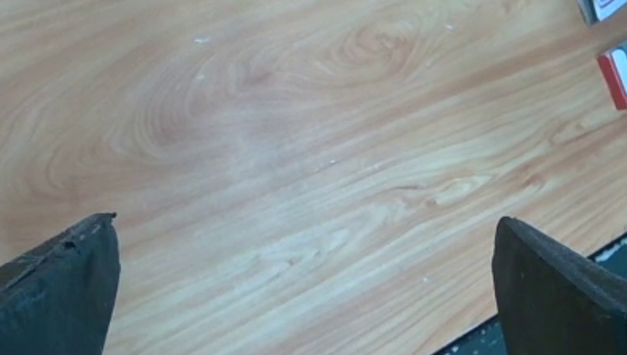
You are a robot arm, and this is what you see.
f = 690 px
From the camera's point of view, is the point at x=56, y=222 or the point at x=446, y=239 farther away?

The point at x=446, y=239 sits farther back.

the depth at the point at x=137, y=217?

0.318 m from the camera.

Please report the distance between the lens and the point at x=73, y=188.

Maybe 0.308 m.

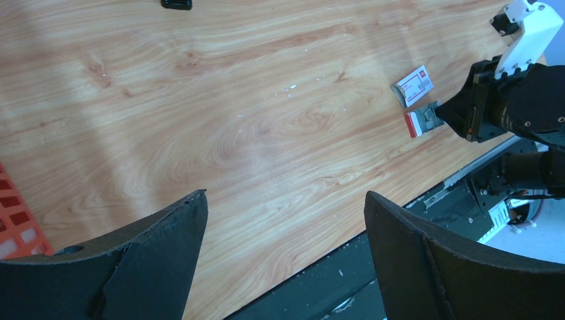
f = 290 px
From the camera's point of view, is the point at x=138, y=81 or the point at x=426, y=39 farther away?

The point at x=426, y=39 sits farther back.

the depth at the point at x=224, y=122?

0.325 m from the camera.

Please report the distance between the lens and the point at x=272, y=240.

Maybe 0.339 m.

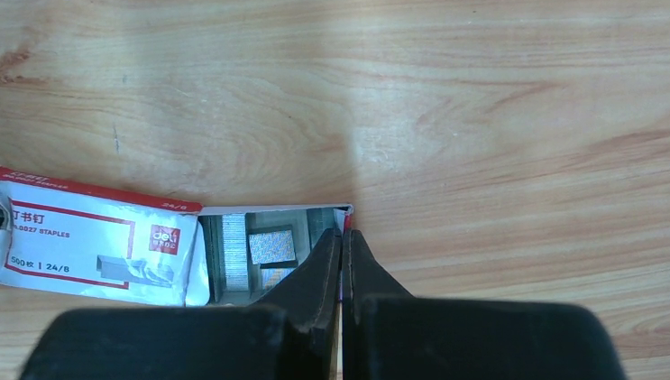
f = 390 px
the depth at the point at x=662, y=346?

0.179 m from the camera.

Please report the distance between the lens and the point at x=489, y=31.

Maybe 0.135 m.

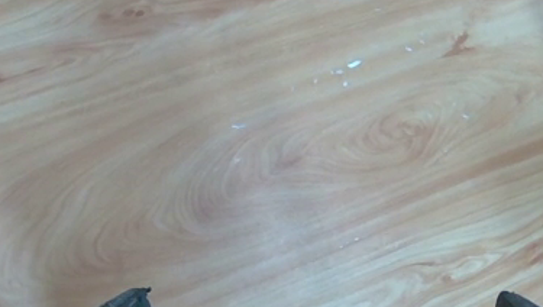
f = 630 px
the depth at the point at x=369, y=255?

0.349 m from the camera.

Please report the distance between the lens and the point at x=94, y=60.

Maybe 0.322 m.

